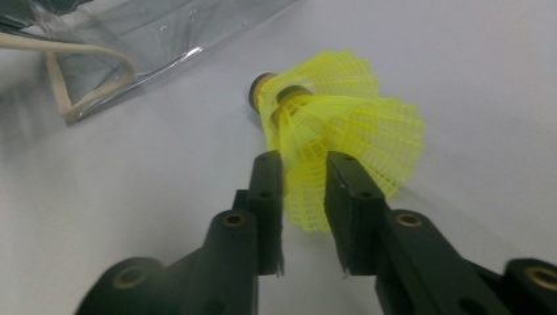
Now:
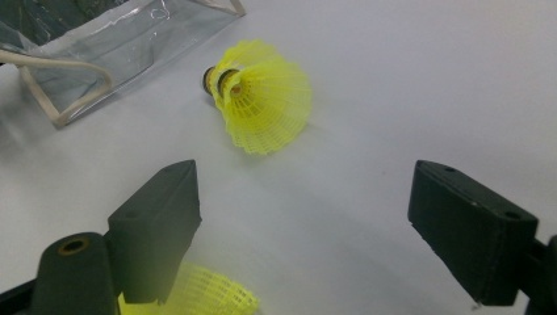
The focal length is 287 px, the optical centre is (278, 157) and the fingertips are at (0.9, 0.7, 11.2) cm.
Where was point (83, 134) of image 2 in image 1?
[94, 138]
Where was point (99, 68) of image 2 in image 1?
[119, 55]
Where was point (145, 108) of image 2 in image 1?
[172, 112]
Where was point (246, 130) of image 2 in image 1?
[306, 186]
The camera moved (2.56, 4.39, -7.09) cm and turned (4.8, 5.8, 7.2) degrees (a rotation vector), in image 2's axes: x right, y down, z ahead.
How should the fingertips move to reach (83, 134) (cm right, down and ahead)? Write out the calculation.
Match in image 1: (94, 138)
Lens distortion: small
With the camera's turn undone = (94, 138) rotated by (-4.8, -5.8, -7.2) degrees = (50, 188)
Disparity in y = 188 - 134 = 54 px
Pixels from centre = 188 - 157 = 31 px
Depth = (focal length * move down - pixels from centre * move ahead) / disparity = (287 * 4.39 - 31 * (-7.09)) / 54 = (1259.93 - (-219.79)) / 54 = 1479.72 / 54 = 27.4 cm
Right of the camera ≈ -18.8 cm
Down from the camera ≈ -2.2 cm
From the fingertips = (right, down, depth) - fingertips = (-18.8, -2.2, 27.4) - (0.9, 0.7, 11.2) = (-19.7, -2.9, 16.2) cm
Would the fingertips close on that exact spot? no
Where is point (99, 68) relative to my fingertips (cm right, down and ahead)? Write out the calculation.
Match in image 1: (119, 55)
Lens distortion: small
With the camera's turn undone = (119, 55) rotated by (-4.8, -5.8, -7.2) degrees = (72, 99)
Disparity in y = 99 - 68 = 31 px
Pixels from centre = 99 - 157 = -58 px
Depth = (focal length * move down - pixels from centre * move ahead) / disparity = (287 * 4.39 - (-58) * (-7.09)) / 31 = (1259.93 - 411.22) / 31 = 848.71 / 31 = 27.4 cm
Right of the camera ≈ -17.3 cm
Down from the camera ≈ -8.5 cm
From the fingertips = (right, down, depth) - fingertips = (-17.3, -8.5, 27.4) - (0.9, 0.7, 11.2) = (-18.2, -9.2, 16.2) cm
Would the fingertips close on that exact spot? no
